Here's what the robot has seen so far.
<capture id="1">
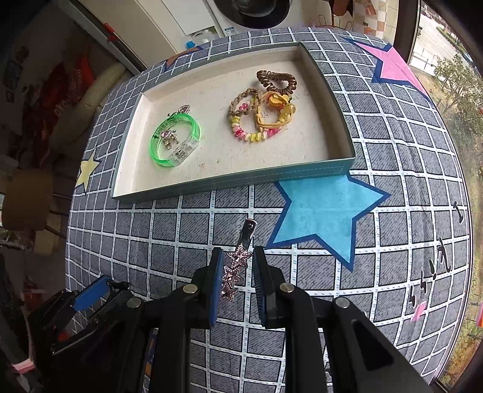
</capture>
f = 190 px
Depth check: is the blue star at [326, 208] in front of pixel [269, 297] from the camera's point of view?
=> No.
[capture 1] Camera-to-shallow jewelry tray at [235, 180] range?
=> Somewhere near 17.8 cm.
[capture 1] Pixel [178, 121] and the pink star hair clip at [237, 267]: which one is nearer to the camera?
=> That would be the pink star hair clip at [237, 267].
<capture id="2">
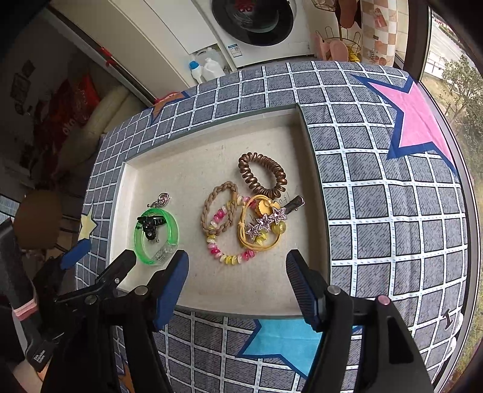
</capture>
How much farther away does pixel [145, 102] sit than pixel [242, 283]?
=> by 91.0 cm
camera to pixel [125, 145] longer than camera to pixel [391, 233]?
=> Yes.
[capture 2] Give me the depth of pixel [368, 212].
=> The camera is 15.1 cm from pixel [368, 212].
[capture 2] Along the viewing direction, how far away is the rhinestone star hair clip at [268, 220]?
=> It's roughly 16.9 cm from the lens.
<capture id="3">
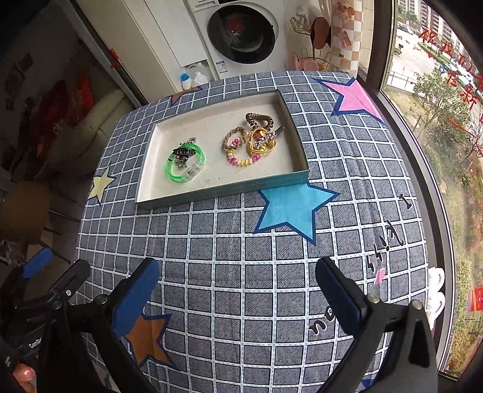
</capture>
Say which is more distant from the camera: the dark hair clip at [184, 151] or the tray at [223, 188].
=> The dark hair clip is further away.
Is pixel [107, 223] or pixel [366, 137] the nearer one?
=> Pixel [366, 137] is closer.
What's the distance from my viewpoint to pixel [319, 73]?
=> Roughly 36.5 cm from the viewpoint.
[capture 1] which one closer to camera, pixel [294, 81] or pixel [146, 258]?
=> Pixel [294, 81], it seems.
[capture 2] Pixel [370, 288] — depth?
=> 13.0 cm.
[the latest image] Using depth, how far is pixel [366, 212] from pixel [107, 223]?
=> It's about 49.8 cm.
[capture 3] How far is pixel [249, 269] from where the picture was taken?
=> Approximately 24.3 cm.
